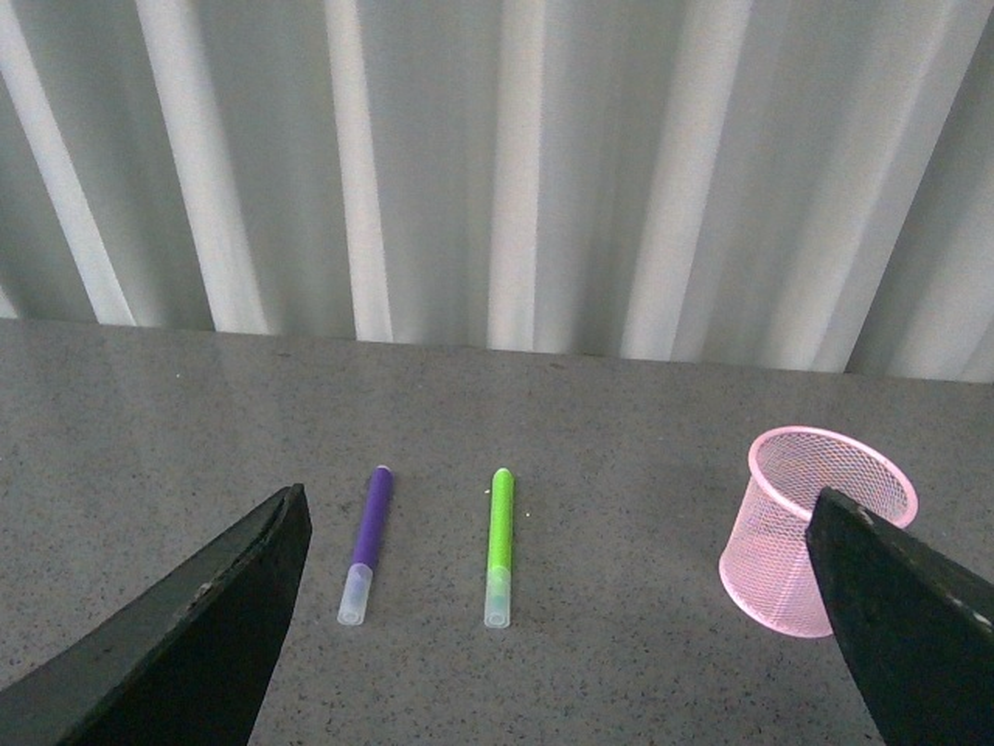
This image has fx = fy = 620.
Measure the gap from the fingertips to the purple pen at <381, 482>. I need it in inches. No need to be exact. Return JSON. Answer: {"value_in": 15}
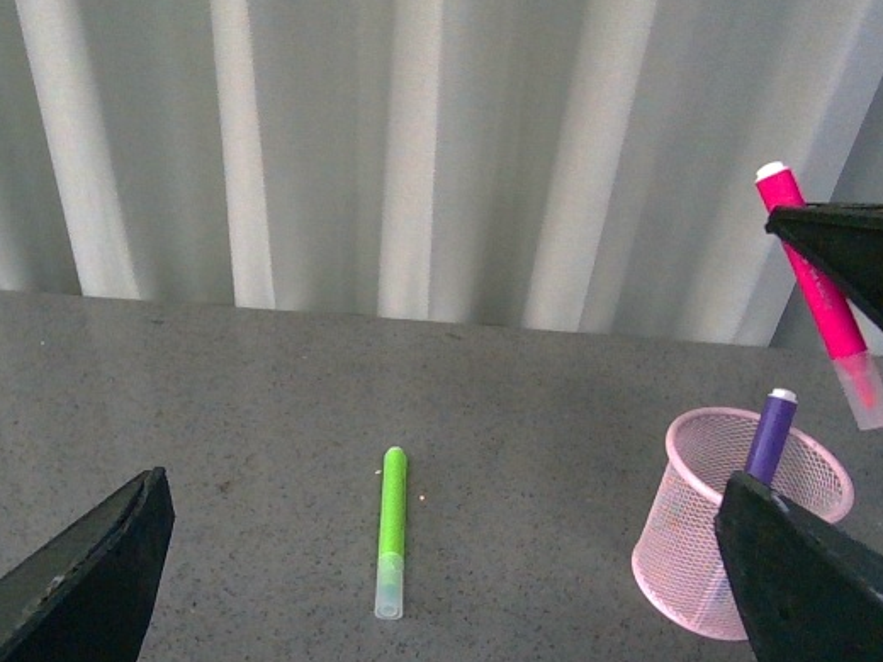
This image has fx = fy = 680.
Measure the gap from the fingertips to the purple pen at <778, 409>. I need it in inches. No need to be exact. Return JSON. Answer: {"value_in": 13}
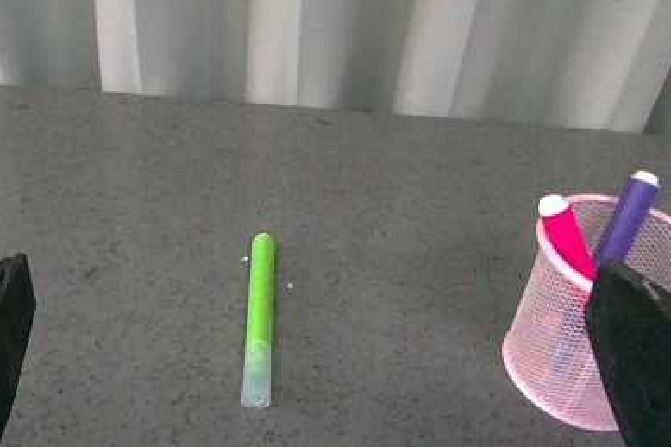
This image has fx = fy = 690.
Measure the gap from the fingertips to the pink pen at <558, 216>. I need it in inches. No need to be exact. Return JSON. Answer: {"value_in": 13}
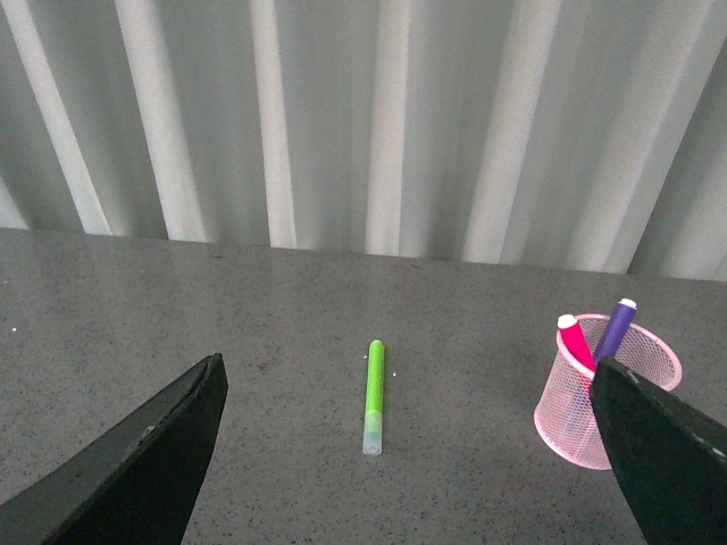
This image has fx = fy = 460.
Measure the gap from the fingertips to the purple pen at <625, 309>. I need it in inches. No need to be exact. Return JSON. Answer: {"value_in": 12}
